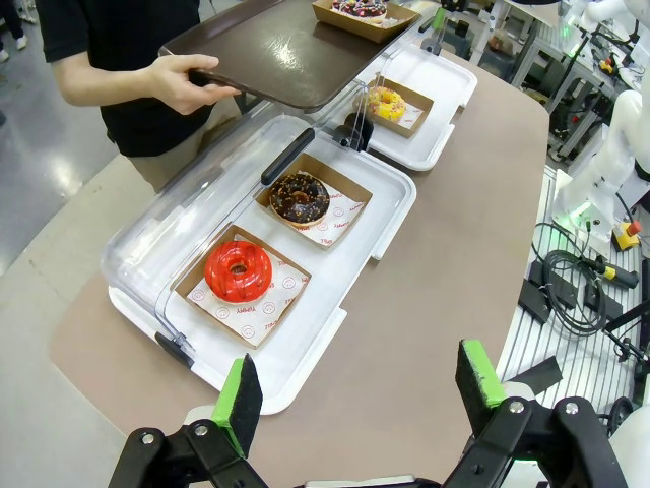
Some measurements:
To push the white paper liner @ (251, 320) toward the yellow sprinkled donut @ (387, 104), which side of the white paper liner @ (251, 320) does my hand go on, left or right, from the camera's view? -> left
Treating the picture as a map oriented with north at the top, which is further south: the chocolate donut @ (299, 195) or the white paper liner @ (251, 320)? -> the white paper liner
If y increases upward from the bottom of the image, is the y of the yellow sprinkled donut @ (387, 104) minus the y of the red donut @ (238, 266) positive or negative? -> positive
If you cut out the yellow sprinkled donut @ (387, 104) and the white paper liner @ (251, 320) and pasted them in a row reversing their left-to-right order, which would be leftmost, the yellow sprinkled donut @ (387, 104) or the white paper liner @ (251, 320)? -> the yellow sprinkled donut
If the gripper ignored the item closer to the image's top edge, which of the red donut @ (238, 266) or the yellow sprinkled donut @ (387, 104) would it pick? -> the red donut
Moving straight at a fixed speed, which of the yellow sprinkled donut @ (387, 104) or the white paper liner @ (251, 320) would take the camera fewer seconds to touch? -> the white paper liner
